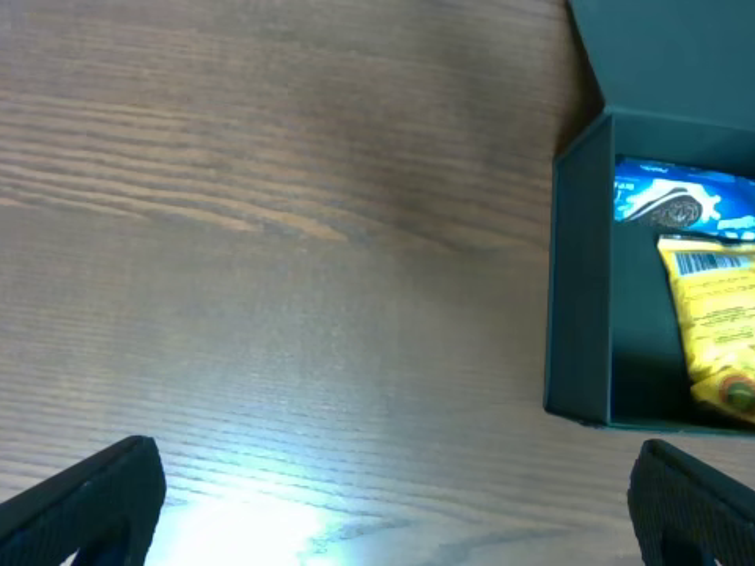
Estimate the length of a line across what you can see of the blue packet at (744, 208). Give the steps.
Actual span ≈ 3.9 cm
Edges: (739, 239), (749, 180)
Span in pixels = √((749 - 739)² + (239 - 180)²) = 60 px
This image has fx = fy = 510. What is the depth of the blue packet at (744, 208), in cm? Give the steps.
Distance = focal length · actual span / span in pixels = 510 · 3.9 / 60 = 33.1 cm
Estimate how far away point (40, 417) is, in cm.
32.4
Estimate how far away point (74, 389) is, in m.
0.328
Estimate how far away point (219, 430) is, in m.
0.331
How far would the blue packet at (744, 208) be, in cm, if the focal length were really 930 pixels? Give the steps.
Distance = focal length · actual span / span in pixels = 930 · 3.9 / 60 = 60.5 cm
